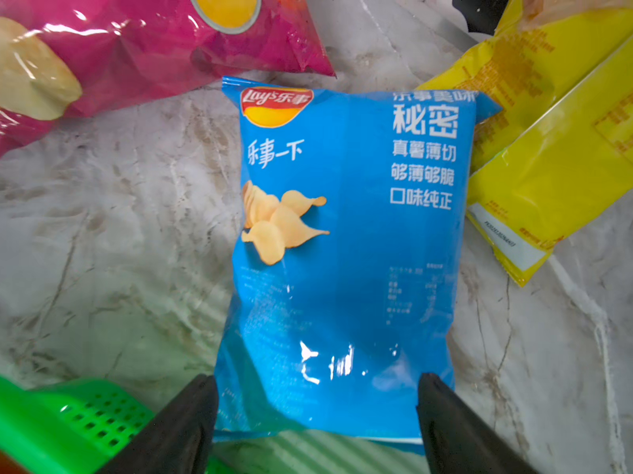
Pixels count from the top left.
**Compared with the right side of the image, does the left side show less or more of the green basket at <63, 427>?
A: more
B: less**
A: more

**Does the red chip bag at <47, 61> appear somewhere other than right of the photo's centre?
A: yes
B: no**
A: yes

